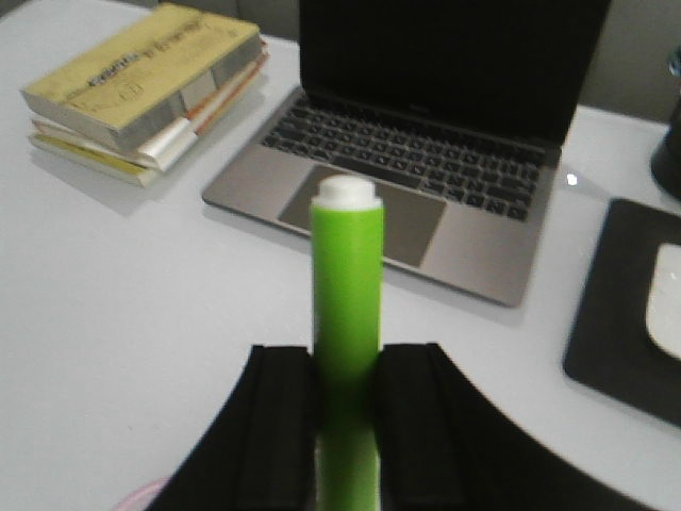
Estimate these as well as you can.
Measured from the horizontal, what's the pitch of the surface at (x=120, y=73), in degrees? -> 3
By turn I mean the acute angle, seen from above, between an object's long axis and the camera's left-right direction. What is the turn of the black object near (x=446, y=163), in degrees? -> 24
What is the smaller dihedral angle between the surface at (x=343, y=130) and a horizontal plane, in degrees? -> 1
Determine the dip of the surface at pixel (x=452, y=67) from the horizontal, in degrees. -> 83
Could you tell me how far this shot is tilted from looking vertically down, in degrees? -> 40
